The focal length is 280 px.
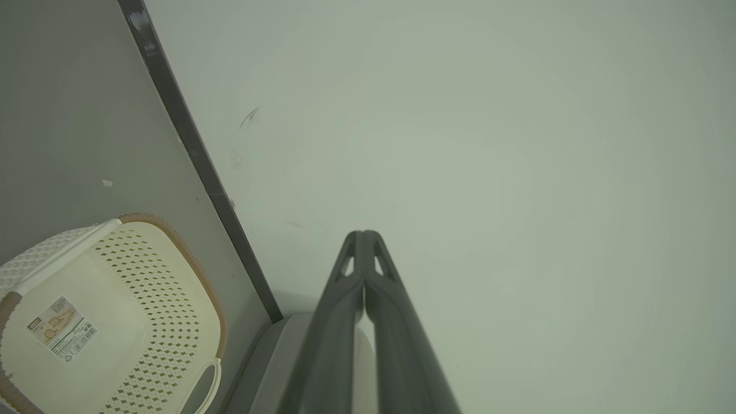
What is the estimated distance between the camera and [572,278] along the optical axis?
1.772ft

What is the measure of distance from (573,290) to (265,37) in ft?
2.425

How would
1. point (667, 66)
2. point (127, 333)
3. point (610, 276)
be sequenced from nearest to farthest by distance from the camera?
point (667, 66) < point (127, 333) < point (610, 276)

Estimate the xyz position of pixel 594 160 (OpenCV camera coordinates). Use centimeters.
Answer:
(35.7, -6.1, 43.0)

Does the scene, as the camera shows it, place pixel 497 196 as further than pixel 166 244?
Yes

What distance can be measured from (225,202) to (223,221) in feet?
0.181

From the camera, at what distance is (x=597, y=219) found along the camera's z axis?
18.77 inches

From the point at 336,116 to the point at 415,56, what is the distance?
16.0 cm

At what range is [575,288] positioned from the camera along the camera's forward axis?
1.802 ft

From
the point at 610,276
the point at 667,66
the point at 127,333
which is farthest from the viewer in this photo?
the point at 610,276

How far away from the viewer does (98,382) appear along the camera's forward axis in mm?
365

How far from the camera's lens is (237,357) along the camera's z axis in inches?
25.47

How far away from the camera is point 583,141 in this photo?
420 mm

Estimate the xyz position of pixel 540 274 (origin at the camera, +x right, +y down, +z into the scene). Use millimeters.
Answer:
(345, 150, 553)

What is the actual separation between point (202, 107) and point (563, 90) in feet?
1.993

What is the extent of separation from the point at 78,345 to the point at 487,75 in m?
0.702

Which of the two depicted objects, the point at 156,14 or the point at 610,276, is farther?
the point at 610,276

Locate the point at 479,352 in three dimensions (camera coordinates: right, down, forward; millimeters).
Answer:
(282, 385, 698)

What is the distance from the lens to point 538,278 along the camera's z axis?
0.557 meters

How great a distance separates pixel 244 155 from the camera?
0.566 meters

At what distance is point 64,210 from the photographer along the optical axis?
0.365 meters

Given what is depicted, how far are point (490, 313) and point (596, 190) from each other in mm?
338

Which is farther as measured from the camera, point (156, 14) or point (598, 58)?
point (156, 14)
